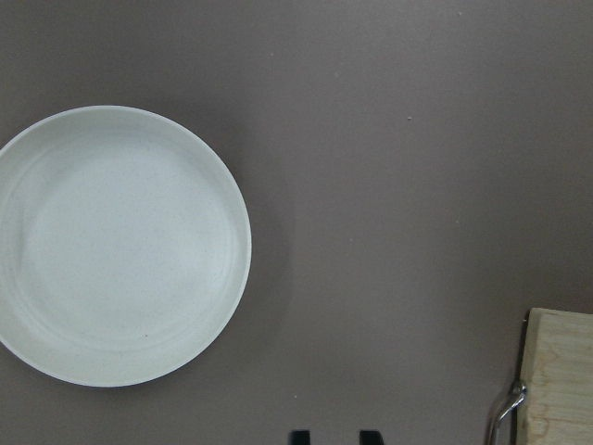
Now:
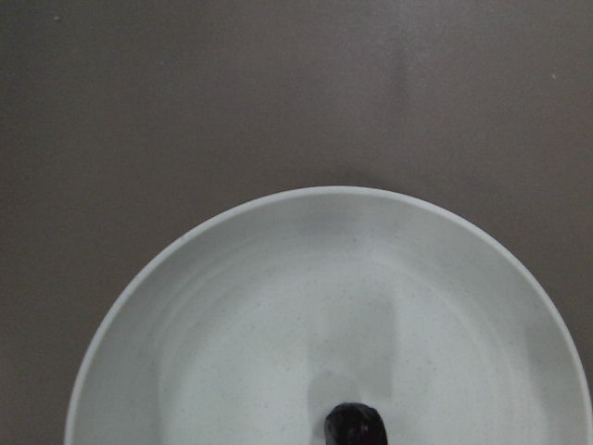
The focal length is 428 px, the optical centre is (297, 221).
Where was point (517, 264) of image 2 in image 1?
[215, 155]
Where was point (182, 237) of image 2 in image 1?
[29, 127]
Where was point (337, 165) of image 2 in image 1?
[137, 99]
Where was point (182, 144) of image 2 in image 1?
[45, 81]
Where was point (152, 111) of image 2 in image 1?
[28, 61]
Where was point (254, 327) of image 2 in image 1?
[79, 187]
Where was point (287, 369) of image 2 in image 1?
[97, 212]
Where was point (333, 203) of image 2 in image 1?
[117, 116]
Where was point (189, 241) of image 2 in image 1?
[32, 129]
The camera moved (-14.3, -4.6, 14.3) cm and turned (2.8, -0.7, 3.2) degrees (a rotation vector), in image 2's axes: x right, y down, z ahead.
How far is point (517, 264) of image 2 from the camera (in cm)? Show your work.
In image 1: (215, 155)
Lens distortion: small
With the camera's turn undone = (215, 155) rotated by (-2.8, 0.7, -3.2) degrees = (218, 181)
Disparity in x = 218 - 517 = -299 px
Pixels from centre = 218 - 297 = -79 px
Depth = (focal length * move right - pixels from centre * move ahead) / disparity = (428 * (-14.3) - (-79) * 14.3) / (-299) = (-6120.4 - (-1129.7)) / (-299) = -4990.7 / (-299) = 16.7 cm
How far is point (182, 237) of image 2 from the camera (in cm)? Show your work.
In image 1: (29, 127)
Lens distortion: small
With the camera's turn undone = (29, 127) rotated by (-2.8, 0.7, -3.2) degrees = (34, 164)
Disparity in x = 34 - 182 = -148 px
Pixels from centre = 34 - 297 = -263 px
Depth = (focal length * move right - pixels from centre * move ahead) / disparity = (428 * (-14.3) - (-263) * 14.3) / (-148) = (-6120.4 - (-3760.9)) / (-148) = -2359.5 / (-148) = 15.9 cm
